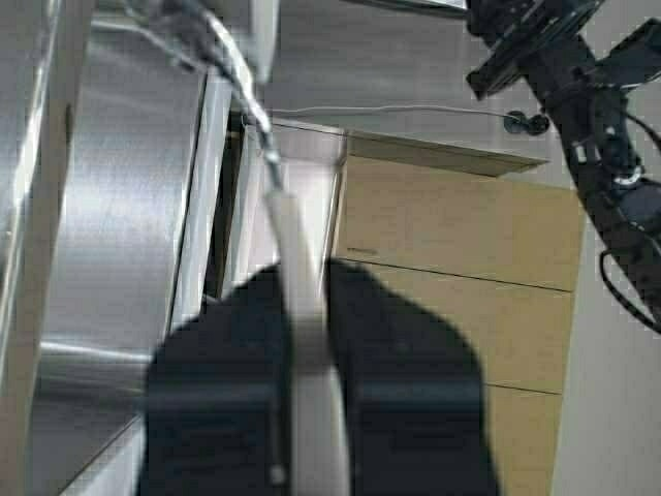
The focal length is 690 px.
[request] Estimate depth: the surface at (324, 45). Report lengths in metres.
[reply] 1.837 m
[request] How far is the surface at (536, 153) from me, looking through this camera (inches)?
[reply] 73.7 in
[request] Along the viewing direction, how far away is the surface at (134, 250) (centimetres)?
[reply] 71.2 cm
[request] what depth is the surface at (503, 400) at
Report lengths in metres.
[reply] 2.140 m
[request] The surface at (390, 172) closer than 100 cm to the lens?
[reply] No
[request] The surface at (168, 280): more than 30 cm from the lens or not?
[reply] Yes
